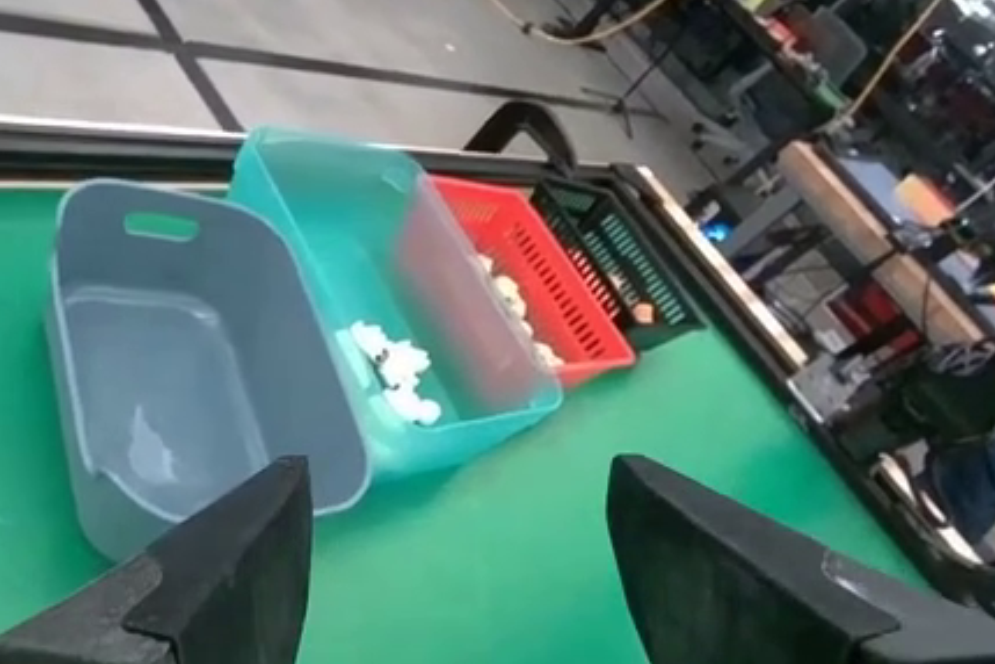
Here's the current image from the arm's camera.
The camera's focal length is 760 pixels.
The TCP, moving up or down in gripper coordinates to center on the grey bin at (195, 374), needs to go 2.6 inches down.
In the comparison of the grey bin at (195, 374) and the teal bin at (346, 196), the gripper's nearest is the grey bin.
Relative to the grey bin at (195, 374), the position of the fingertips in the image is lower.
